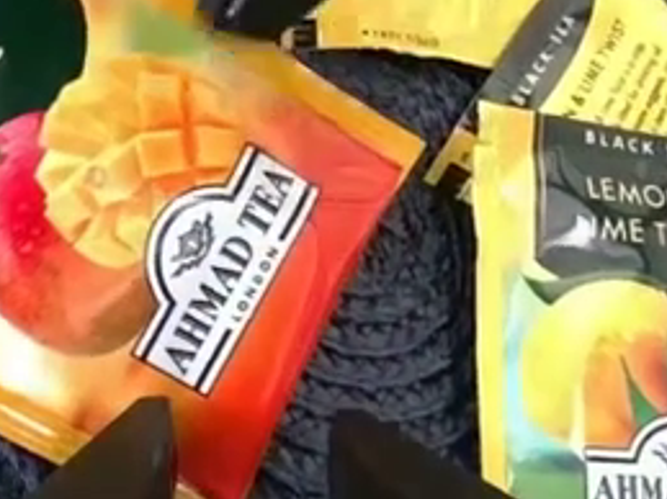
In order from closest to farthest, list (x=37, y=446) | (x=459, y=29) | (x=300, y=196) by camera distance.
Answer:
1. (x=37, y=446)
2. (x=300, y=196)
3. (x=459, y=29)

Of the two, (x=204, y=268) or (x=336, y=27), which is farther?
(x=336, y=27)

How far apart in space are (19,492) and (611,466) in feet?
0.26

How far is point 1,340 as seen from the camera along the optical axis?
0.294ft

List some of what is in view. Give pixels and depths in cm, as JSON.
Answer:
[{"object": "Mango Magic packet", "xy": [47, 183], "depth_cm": 9.5}]

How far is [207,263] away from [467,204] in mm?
42

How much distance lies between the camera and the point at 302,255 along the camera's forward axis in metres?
0.11

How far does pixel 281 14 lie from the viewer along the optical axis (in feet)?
0.37

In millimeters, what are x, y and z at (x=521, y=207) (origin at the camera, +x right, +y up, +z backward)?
(25, 6, -124)

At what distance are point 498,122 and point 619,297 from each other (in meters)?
0.03

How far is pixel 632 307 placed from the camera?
131 mm

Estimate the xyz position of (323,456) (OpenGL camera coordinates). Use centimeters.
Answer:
(-0.2, -2.6, -10.5)

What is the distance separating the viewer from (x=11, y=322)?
0.296 feet

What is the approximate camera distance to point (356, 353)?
0.11m

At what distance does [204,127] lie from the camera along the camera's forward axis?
4.17 inches

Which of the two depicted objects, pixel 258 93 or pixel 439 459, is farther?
pixel 258 93

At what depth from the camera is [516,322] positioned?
11.8 centimetres

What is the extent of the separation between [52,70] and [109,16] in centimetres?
1.1
